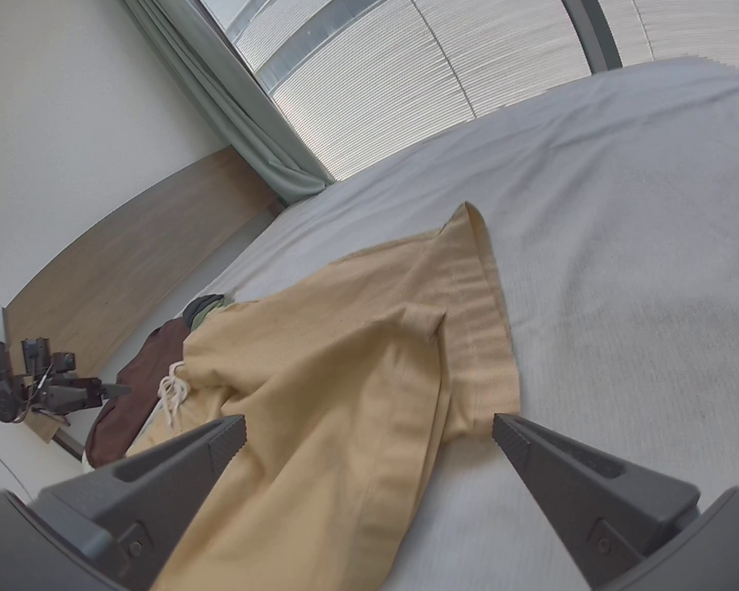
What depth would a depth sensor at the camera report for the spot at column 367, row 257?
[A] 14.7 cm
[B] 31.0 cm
B
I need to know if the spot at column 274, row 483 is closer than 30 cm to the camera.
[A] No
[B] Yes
B
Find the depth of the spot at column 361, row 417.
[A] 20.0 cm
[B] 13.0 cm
B
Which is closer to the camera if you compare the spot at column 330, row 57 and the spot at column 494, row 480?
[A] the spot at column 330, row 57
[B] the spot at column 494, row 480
B
